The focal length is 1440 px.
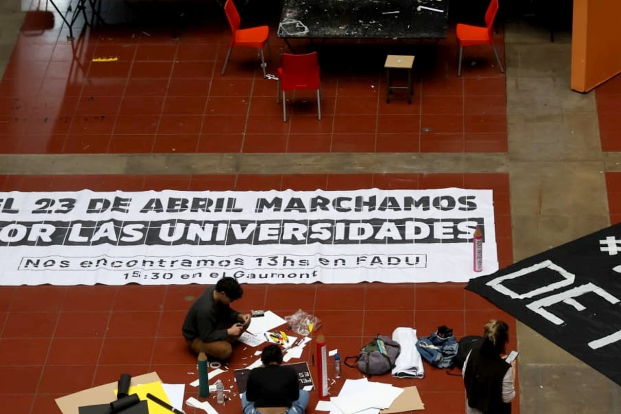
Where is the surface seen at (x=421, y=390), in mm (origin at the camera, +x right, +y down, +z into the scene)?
(1056, 1737, 13644)

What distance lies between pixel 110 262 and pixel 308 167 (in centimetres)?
267

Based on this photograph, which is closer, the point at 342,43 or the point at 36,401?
the point at 36,401

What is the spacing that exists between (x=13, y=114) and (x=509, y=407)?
8713mm

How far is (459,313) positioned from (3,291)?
4.77 metres

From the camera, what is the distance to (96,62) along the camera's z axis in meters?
19.0

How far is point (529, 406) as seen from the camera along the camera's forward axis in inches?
527

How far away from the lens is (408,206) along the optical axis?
52.5 ft

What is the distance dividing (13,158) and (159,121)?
70.6 inches

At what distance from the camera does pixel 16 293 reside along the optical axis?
15.2 metres

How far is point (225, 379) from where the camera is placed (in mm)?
13950

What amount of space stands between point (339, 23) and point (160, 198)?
11.5 feet

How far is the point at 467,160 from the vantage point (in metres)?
16.7

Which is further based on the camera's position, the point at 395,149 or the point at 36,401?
the point at 395,149

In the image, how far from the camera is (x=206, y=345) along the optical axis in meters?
14.0

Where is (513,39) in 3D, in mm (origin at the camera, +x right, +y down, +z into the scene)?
(2683, -2207, 18957)

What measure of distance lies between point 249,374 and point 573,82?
666cm

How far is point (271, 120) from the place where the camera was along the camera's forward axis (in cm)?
1765

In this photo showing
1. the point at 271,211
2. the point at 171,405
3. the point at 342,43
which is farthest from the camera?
the point at 342,43

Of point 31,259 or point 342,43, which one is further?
point 342,43

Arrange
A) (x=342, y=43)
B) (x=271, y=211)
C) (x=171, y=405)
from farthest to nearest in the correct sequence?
(x=342, y=43)
(x=271, y=211)
(x=171, y=405)

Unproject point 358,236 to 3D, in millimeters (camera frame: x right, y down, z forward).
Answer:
(515, 317, 15617)

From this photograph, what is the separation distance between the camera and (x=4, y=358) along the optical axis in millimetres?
14343
